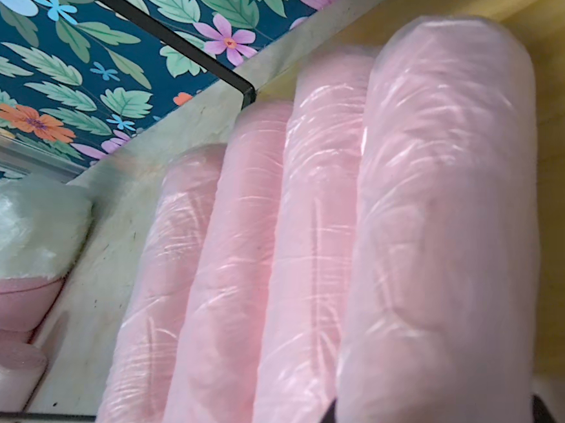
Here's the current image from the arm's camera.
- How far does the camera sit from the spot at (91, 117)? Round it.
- I'd say 66 cm.
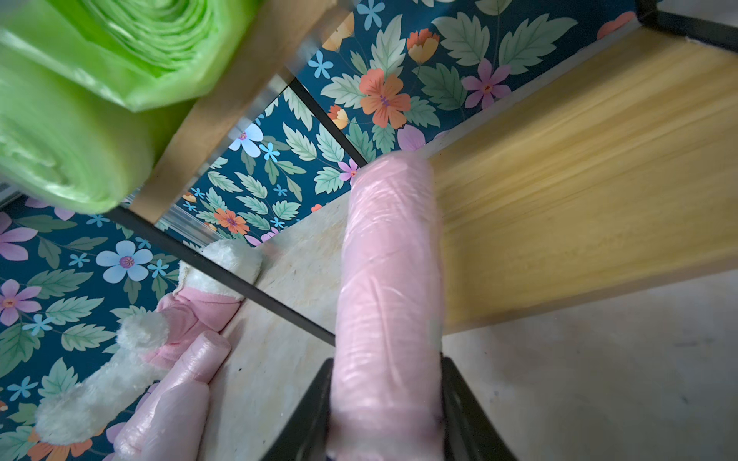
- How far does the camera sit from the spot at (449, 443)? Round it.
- I'd say 7 cm.
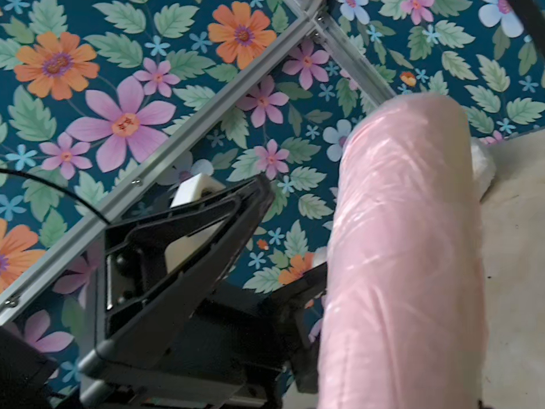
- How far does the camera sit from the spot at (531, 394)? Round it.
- I'd say 27 cm.
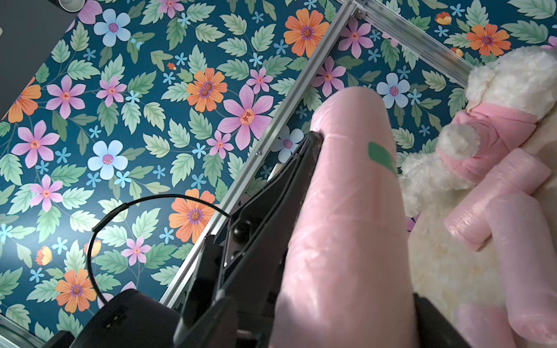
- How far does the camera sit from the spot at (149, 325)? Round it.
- I'd say 17 cm.
